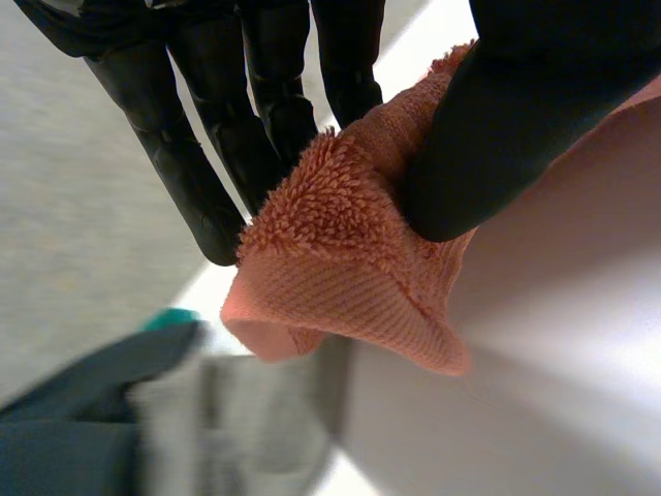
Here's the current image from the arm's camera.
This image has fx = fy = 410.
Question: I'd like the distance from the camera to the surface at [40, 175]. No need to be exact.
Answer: Seen from the camera, the surface at [40, 175] lies at a depth of 57 centimeters.

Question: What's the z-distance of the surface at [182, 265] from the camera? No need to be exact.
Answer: The z-distance from the camera to the surface at [182, 265] is 68 centimeters.

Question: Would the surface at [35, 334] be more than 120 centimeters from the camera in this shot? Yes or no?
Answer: No.

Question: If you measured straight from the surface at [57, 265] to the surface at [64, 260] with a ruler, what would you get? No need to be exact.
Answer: The distance of the surface at [57, 265] from the surface at [64, 260] is about 1 centimeter.

